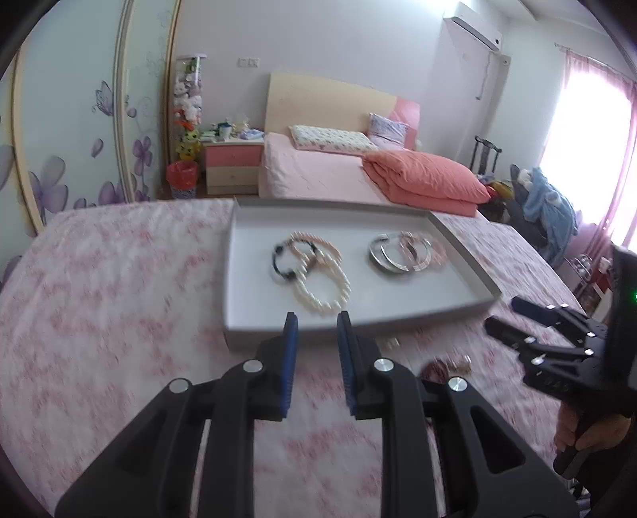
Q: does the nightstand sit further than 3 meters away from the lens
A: no
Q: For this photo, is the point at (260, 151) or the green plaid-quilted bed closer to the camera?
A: I can't see the green plaid-quilted bed here.
